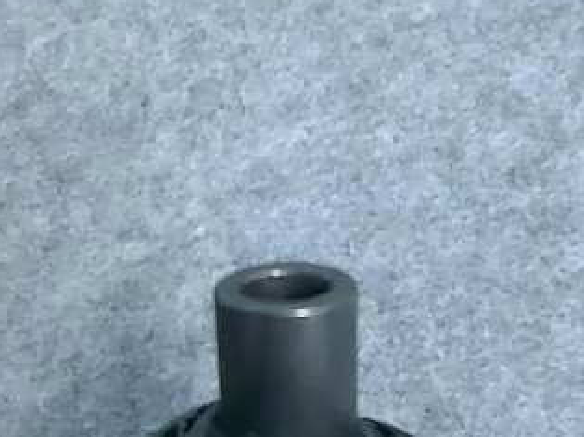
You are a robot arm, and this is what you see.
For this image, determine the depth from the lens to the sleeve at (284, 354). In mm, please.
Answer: 108 mm from the camera.
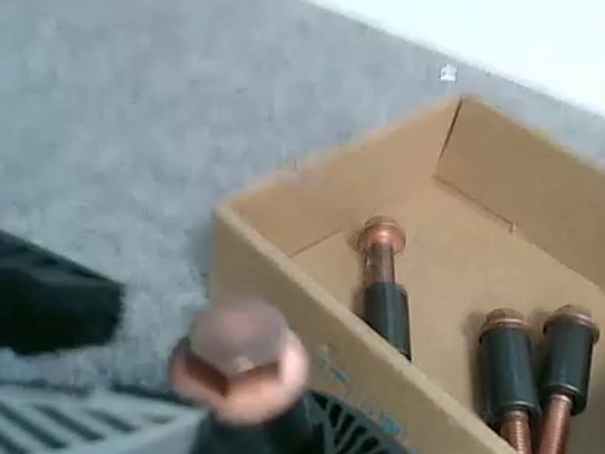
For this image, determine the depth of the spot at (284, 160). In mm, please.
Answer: 346 mm from the camera.
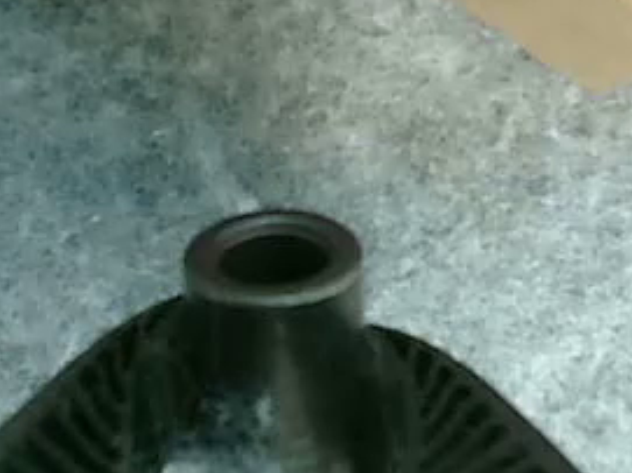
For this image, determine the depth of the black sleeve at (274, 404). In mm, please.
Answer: 107 mm from the camera.
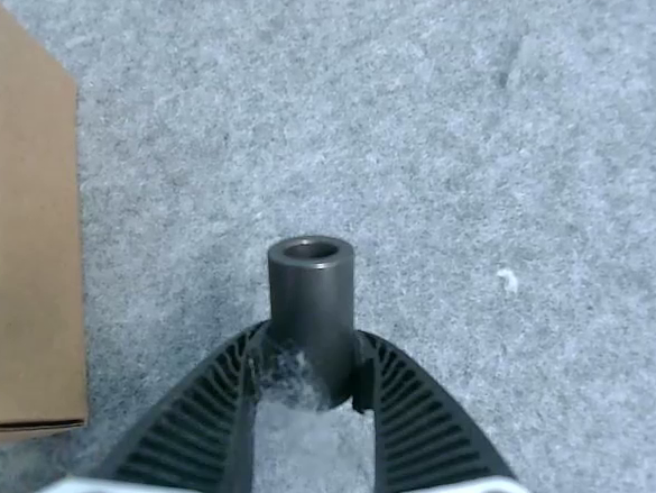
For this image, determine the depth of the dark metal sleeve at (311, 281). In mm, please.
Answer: 106 mm from the camera.
